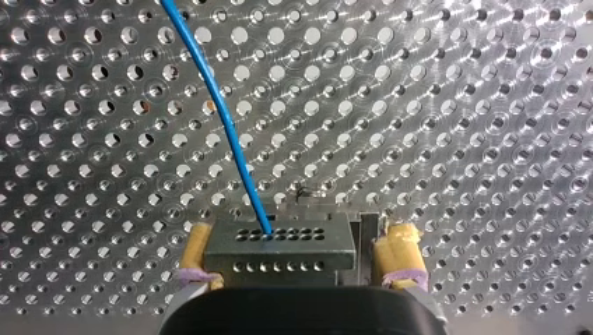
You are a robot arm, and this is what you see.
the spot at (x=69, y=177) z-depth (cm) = 27
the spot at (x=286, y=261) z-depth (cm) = 13
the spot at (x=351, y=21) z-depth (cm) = 24
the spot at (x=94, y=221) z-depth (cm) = 29
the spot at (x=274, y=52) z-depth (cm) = 25
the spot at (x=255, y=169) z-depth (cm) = 27
